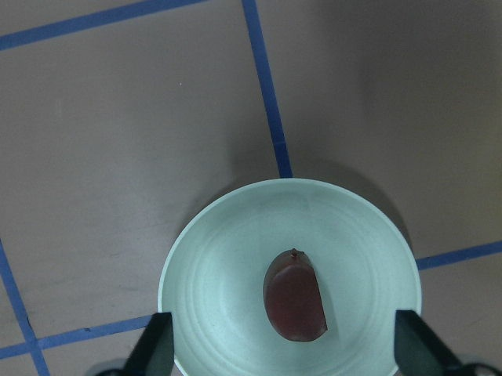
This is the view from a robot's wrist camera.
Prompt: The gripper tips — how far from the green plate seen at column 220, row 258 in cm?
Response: 13.7 centimeters

